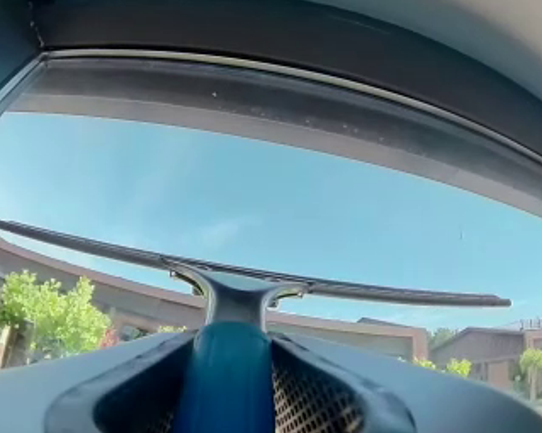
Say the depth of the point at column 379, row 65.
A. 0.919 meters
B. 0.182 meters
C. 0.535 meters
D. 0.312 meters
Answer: D.
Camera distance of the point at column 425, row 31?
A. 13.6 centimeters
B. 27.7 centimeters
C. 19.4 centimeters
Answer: B.
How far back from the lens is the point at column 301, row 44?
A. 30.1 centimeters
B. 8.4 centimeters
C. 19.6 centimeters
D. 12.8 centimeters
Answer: A.
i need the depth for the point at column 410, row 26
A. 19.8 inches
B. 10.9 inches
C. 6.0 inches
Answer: B.
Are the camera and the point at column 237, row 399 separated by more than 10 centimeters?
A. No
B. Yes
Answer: A.
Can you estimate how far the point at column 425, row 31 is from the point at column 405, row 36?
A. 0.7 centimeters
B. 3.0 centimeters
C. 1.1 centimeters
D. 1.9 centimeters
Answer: B.
